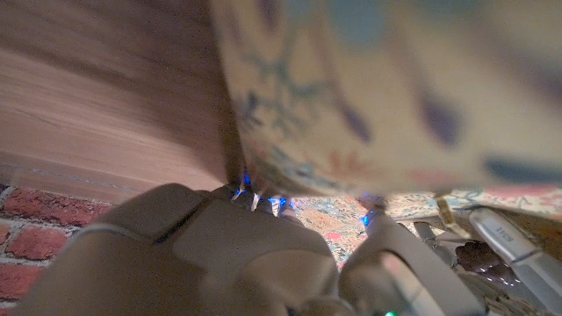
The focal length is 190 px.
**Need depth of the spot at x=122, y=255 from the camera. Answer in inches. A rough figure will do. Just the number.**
2

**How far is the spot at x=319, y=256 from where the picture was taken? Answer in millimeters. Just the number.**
66

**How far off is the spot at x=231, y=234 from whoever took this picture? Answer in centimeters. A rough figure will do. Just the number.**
6

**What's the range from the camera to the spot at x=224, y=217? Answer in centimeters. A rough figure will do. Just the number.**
7

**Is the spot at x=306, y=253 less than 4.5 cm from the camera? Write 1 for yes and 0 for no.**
0

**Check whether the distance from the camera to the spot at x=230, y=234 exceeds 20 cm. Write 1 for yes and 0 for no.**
0

